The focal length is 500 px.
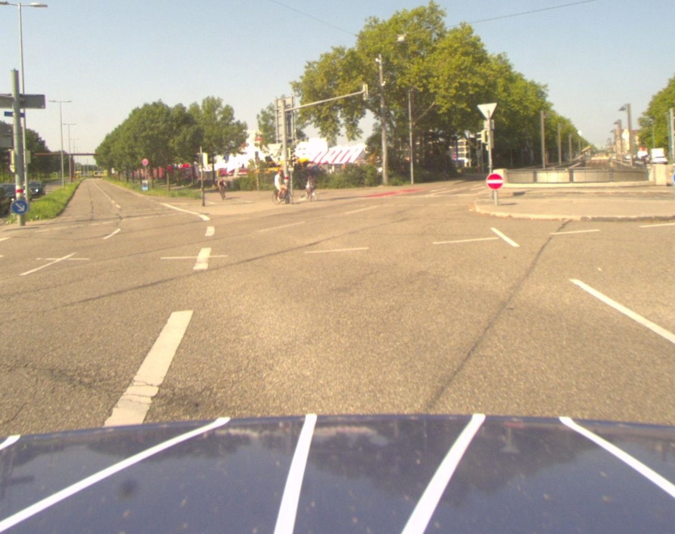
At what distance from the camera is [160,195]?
4160 centimetres

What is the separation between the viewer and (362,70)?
42.7m

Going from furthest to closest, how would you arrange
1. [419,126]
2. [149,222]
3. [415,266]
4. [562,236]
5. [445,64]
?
[419,126], [445,64], [149,222], [562,236], [415,266]

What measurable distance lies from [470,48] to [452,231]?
32499mm

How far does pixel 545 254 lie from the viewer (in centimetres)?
989

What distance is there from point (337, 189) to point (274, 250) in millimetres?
31569

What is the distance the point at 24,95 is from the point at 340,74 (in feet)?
89.2

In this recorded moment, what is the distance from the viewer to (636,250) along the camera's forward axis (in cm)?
1000

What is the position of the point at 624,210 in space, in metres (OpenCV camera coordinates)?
(8.98, -1.86, 16.06)

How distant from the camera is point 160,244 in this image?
13.3 m

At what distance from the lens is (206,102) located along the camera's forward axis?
49700mm

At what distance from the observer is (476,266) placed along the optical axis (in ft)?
28.6

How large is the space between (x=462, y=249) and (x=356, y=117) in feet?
115

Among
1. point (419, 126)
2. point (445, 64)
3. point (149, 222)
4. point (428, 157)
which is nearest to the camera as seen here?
point (149, 222)

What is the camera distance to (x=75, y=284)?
844 centimetres

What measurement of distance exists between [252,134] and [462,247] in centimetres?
4373

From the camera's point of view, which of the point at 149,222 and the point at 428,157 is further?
the point at 428,157

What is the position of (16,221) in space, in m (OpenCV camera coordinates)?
(-14.44, -2.00, 21.51)

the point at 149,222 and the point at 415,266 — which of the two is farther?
the point at 149,222

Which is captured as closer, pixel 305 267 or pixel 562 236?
pixel 305 267

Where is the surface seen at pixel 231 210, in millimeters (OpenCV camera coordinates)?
(-5585, -2982, 25444)

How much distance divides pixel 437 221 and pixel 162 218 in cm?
1198

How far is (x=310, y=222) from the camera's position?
57.8ft
